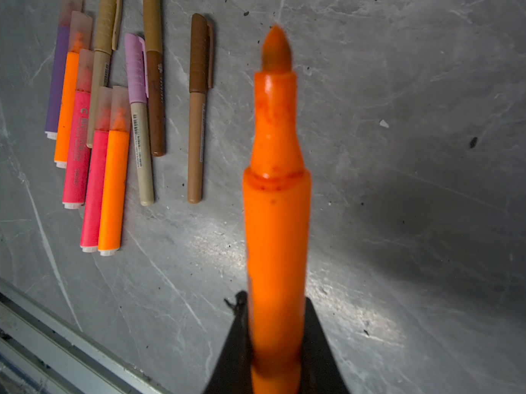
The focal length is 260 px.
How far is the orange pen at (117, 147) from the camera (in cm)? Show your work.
True span ≈ 13.2 cm
Edge pixels: (108, 255), (123, 87)
Span in pixels = √((123 − 108)² + (255 − 87)²) = 169 px
Depth = focal length × true span ÷ span in pixels = 260 × 13.2 ÷ 169 = 20.3 cm
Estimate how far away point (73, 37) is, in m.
0.233
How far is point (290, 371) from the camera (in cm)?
7.1
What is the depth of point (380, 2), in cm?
17.2
